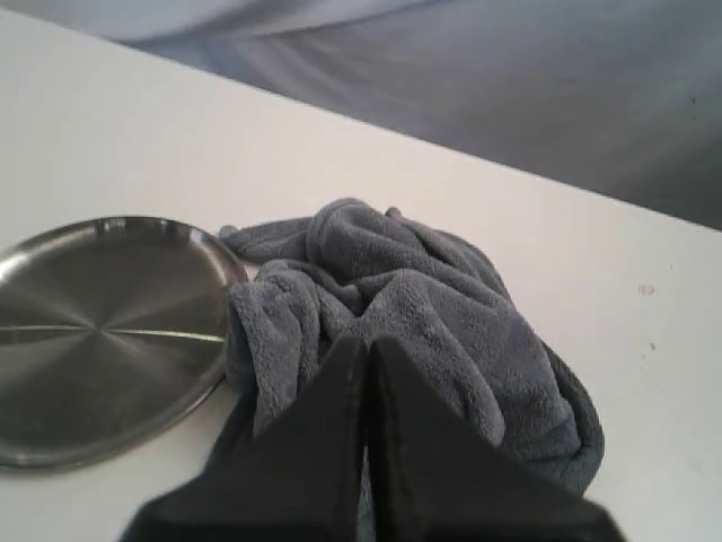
is there a plate here
=> Yes
Say whether the arm needs to shift left or right to align with the towel at (417,294).
=> With respect to the fingers, the towel at (417,294) is located on the right.
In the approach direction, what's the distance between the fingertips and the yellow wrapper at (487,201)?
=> No yellow wrapper in view, so I can't say.
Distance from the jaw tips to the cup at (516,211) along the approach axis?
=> I don't see any cup in this image.
